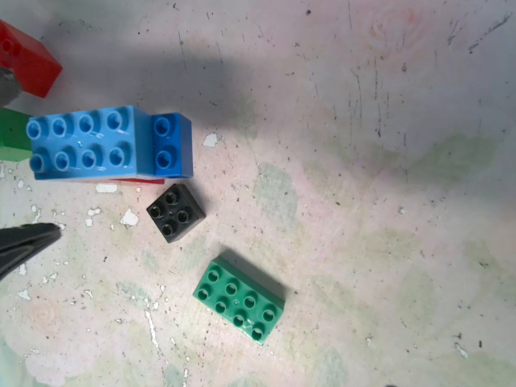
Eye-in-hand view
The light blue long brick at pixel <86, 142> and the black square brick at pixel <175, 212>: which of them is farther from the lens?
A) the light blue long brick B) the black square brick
B

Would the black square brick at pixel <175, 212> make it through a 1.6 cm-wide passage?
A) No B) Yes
A

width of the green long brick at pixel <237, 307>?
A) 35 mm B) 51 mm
A

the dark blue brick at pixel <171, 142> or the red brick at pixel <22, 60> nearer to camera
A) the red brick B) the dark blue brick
B

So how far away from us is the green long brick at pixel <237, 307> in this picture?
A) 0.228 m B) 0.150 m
A

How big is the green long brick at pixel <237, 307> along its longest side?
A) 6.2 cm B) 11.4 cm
A

